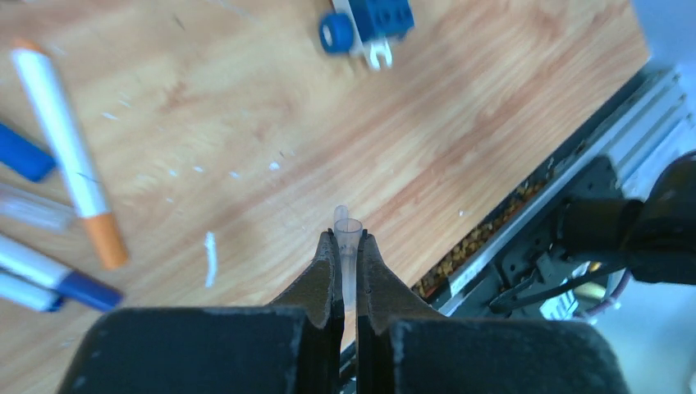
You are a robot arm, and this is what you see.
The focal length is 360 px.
please estimate depth for the orange-capped pen near (72, 157)
Answer: 18.2 centimeters
Check whether the distance from the camera to pixel (246, 214) exceeds 39 centimeters. (yes/no)
Answer: no
Depth of pixel (43, 236) from the viewer?
Answer: 18.4 centimeters
Determine whether pixel (161, 361) is positioned at a distance of less than 2 centimeters from the camera. (yes/no)
Answer: no
